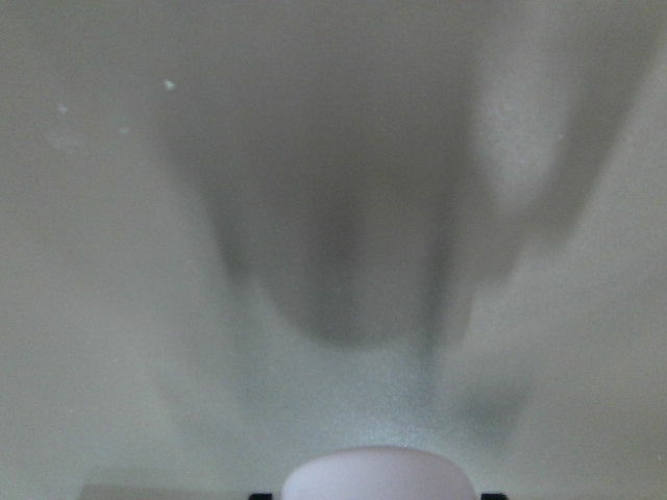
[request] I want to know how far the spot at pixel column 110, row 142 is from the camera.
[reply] About 5.0 in.
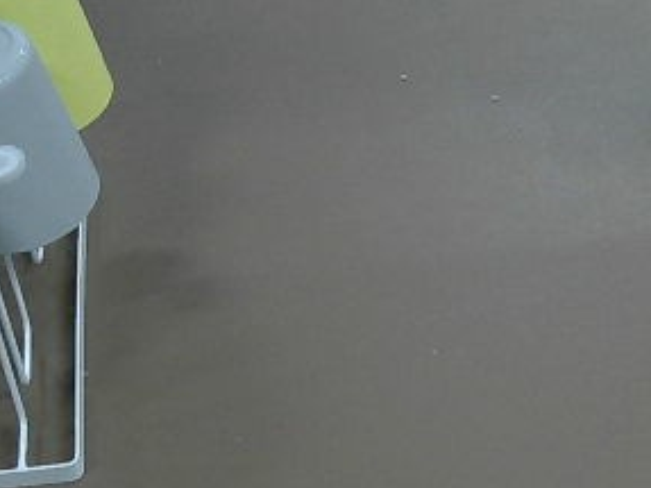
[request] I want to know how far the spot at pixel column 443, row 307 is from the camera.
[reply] About 22.1 in.
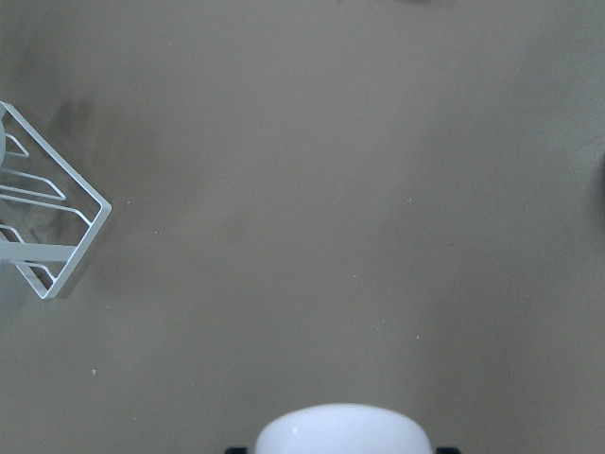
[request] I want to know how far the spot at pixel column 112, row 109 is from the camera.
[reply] About 19.4 in.
